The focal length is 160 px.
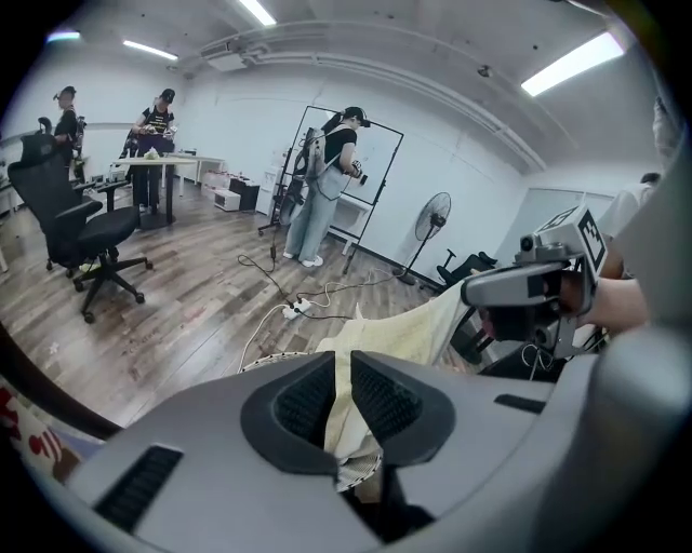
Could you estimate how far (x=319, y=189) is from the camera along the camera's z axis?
4.307 ft

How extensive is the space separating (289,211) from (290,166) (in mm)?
909

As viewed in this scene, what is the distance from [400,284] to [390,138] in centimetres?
187.5

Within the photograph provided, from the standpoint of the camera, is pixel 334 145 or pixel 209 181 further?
pixel 209 181

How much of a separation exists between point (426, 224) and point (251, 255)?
236.3cm

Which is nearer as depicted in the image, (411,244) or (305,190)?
(305,190)

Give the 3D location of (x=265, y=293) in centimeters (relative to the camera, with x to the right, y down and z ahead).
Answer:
(-60.1, 13.9, 117.5)

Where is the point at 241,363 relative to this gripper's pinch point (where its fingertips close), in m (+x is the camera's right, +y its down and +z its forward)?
(-0.534, 0.401, 0.591)

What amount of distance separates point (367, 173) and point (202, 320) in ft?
6.629

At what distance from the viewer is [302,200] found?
126.5 cm

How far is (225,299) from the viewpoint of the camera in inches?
38.15

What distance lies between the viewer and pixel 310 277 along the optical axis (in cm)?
159.9

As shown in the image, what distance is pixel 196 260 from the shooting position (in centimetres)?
112.2

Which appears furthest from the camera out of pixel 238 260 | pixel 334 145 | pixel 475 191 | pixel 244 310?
pixel 475 191

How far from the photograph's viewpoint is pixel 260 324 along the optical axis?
0.939 meters

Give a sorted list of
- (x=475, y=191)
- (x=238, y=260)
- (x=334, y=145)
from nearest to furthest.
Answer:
(x=334, y=145) < (x=238, y=260) < (x=475, y=191)

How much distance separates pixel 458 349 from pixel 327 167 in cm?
219.6

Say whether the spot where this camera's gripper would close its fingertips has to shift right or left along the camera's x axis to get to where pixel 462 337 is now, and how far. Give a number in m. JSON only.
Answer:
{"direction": "right", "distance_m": 1.440}

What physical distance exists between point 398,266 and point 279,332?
7.997 ft

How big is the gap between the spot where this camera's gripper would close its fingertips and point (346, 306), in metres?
1.335

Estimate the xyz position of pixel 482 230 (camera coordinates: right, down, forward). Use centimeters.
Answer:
(242.0, -78.2, 232.1)

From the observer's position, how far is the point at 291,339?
945mm

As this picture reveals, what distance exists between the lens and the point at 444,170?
211.1cm

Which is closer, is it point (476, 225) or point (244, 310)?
point (244, 310)

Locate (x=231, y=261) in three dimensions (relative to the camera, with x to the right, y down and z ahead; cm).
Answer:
(-101.4, -11.9, 131.1)

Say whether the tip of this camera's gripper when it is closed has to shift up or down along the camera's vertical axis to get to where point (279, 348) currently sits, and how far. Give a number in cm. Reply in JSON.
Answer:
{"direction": "down", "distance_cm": 37.2}

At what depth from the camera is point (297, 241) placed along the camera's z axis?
1.667m
